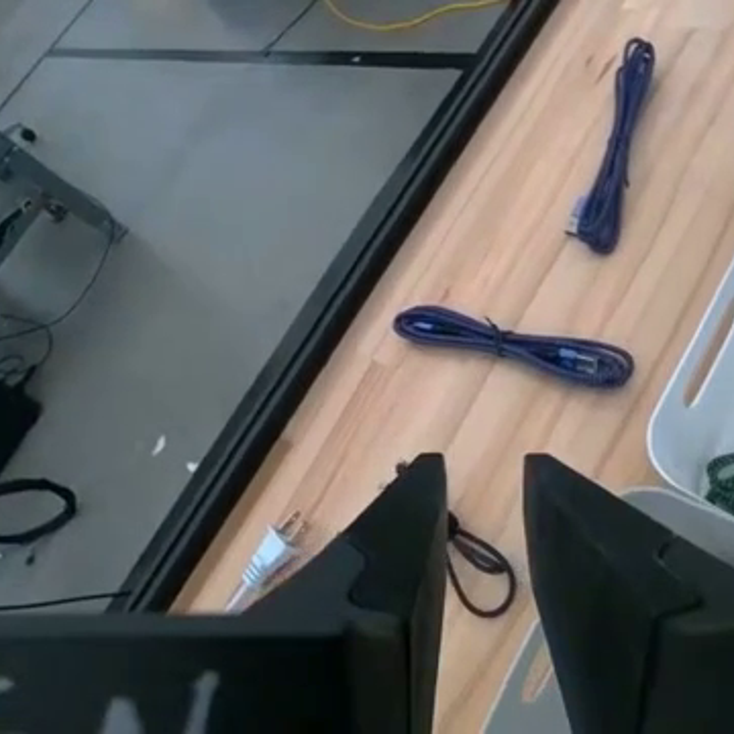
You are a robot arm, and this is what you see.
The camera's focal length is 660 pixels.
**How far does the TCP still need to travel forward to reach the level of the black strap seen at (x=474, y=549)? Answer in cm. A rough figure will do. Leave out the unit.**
21

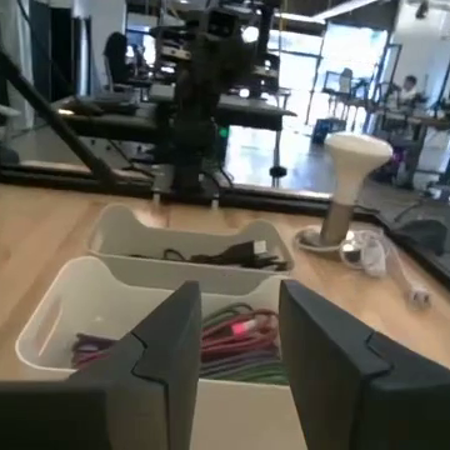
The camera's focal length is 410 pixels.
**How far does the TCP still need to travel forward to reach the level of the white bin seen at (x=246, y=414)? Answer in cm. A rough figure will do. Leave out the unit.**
8

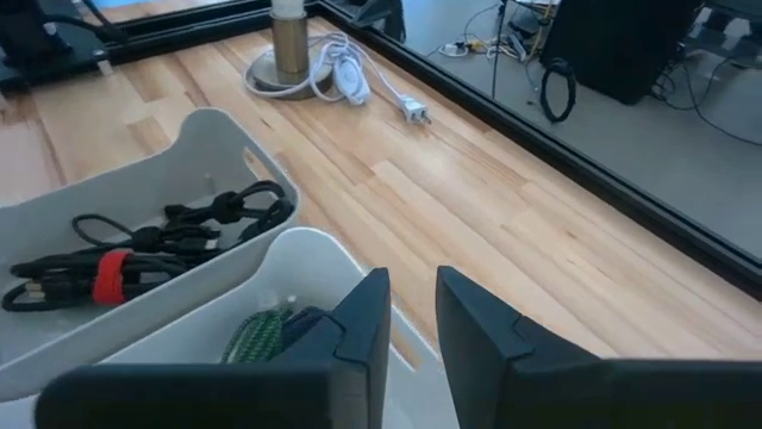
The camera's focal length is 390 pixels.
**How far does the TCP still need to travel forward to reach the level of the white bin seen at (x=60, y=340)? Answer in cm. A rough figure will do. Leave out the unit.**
4

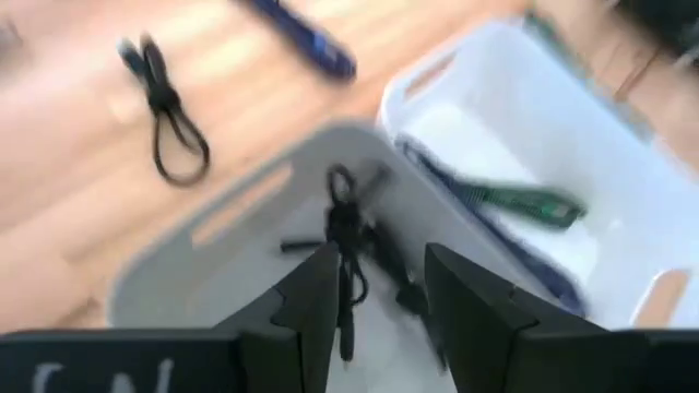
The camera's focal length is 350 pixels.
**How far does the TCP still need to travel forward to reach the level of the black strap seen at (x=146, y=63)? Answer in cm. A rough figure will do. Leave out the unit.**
15

